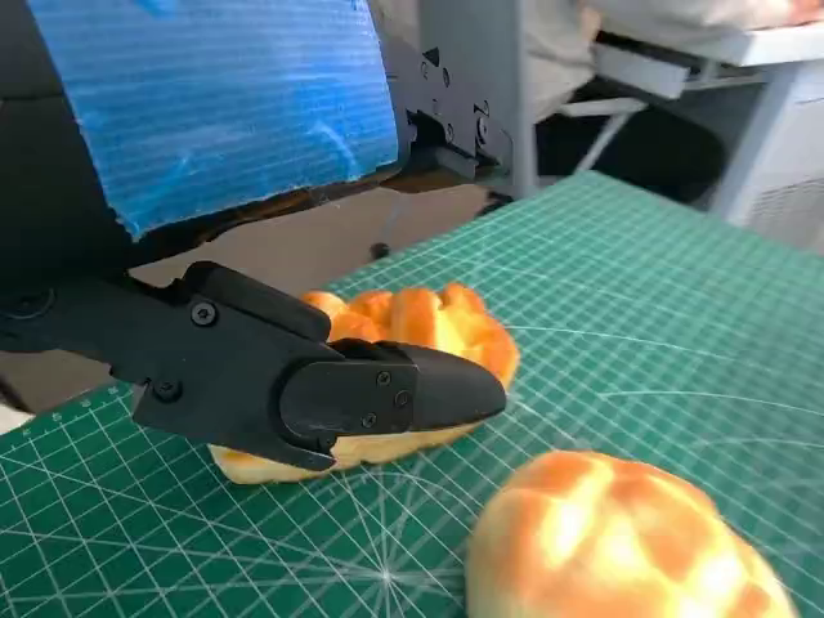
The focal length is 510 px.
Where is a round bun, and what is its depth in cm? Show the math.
Position in the image: (587, 534)
Edges: (473, 534), (737, 534)
Span in the image = 737 - 473 = 264 px
True span ~ 6.1 cm
Depth = focal length * true span / span in the image = 510 * 6.1 / 264 = 11.8 cm
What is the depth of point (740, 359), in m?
0.223
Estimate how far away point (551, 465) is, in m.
0.126
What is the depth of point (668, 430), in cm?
18.9
